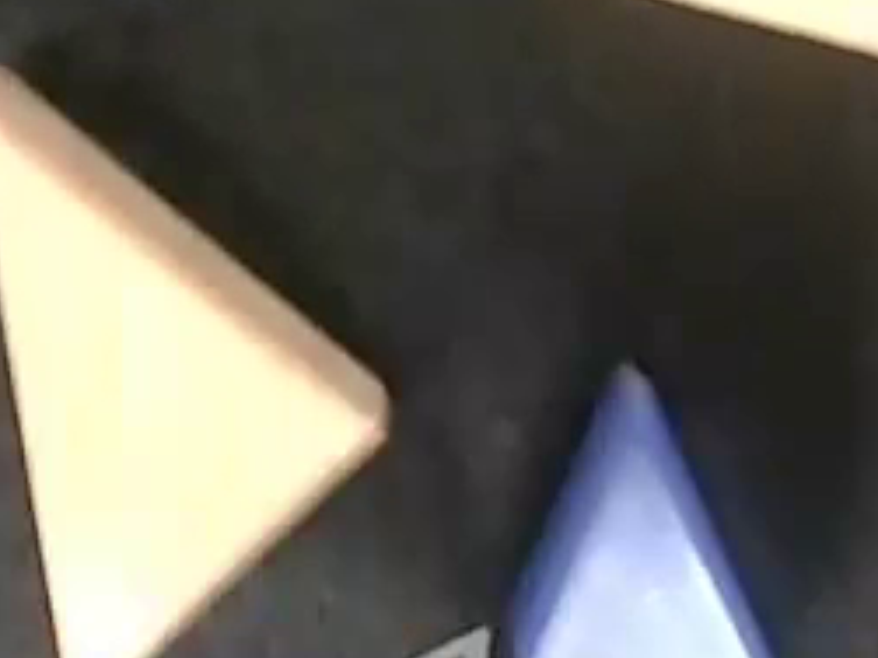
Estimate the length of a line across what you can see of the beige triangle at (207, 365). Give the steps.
Real size ~ 2.2 cm
Edge pixels: (15, 399), (336, 343)
Size in pixels = sqrt((336 - 15)**2 + (399 - 343)**2) = 326 px
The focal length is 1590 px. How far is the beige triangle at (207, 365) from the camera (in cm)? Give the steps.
Distance = focal length * real size / size in pixels = 1590 * 2.2 / 326 = 10.7 cm
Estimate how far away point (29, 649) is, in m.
0.124
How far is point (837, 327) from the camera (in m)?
0.117
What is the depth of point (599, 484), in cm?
11.9
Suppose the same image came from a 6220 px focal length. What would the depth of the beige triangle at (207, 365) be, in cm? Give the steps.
Distance = focal length * real size / size in pixels = 6220 * 2.2 / 326 = 42.0 cm
